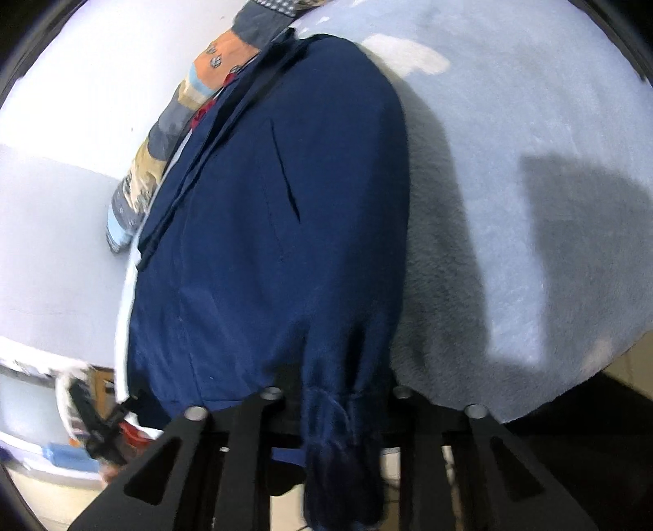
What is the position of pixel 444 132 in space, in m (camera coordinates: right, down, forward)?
(0.048, -0.062, 0.085)

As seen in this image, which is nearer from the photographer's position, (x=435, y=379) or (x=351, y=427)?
(x=351, y=427)

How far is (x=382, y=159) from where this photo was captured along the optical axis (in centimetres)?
9.8

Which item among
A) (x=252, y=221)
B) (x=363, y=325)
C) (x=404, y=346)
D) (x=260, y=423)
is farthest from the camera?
(x=252, y=221)

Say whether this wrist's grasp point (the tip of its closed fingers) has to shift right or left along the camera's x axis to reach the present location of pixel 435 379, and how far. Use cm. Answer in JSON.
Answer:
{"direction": "right", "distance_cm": 4.5}

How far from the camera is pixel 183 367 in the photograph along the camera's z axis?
20.8 centimetres

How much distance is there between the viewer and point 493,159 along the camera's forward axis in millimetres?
70

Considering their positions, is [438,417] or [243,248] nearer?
[438,417]

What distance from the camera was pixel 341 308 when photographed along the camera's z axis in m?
0.085

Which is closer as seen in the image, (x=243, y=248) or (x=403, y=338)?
(x=403, y=338)

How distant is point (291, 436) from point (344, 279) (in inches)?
2.20

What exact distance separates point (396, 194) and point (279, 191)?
3.18 inches

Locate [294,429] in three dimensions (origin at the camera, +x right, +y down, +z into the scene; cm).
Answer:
(-1.1, 4.6, 6.7)

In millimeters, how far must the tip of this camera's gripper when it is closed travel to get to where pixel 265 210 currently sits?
95

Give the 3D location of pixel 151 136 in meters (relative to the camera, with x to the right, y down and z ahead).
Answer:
(-0.594, -0.473, 0.569)

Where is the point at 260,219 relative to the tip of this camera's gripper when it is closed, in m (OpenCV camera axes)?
(-0.047, -0.075, 0.027)

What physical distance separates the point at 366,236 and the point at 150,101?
140.4 centimetres

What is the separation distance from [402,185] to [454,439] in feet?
0.322

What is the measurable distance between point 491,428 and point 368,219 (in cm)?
8.6

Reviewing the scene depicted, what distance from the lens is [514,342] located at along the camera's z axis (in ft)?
0.261

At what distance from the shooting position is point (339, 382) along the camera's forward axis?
7.8 centimetres

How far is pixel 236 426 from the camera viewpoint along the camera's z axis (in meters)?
0.060

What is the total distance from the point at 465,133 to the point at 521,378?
0.102 meters

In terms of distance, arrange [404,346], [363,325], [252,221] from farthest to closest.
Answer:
[252,221] → [404,346] → [363,325]

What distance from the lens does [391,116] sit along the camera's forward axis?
10.0cm

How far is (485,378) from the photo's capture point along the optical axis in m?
0.086

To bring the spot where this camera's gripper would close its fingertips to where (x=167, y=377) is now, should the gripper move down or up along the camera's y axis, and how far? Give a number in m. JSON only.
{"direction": "down", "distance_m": 0.079}
